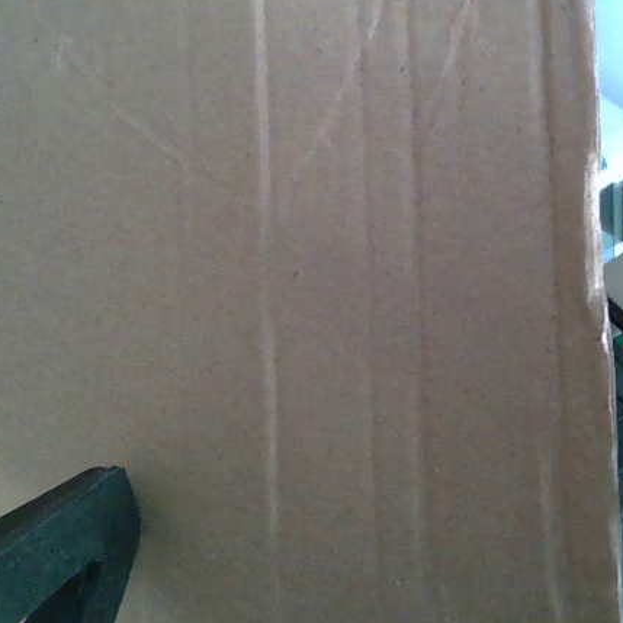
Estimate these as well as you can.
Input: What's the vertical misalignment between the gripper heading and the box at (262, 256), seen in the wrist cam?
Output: up: 3.7 cm
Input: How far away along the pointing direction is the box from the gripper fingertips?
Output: ~1.7 cm
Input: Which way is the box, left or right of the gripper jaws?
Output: left
